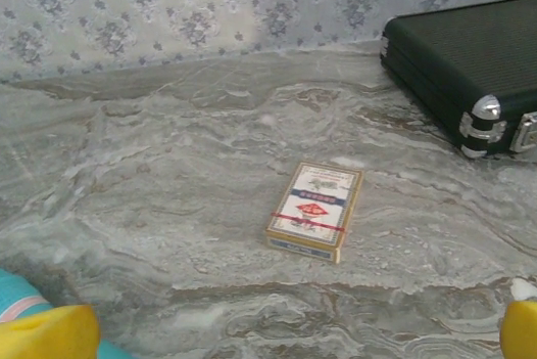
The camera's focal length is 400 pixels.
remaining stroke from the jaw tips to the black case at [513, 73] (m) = 0.30
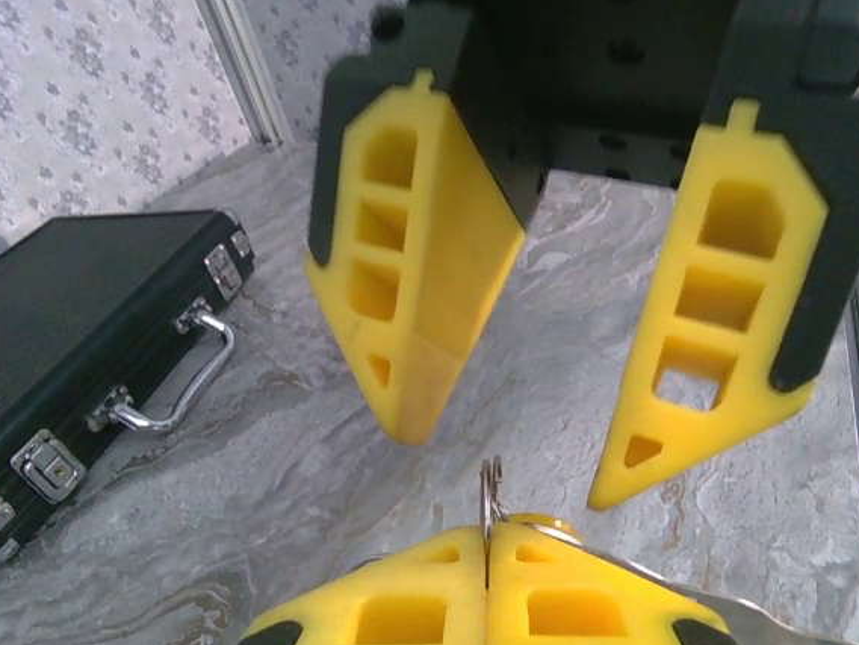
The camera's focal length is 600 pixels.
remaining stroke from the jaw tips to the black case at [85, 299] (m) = 0.31
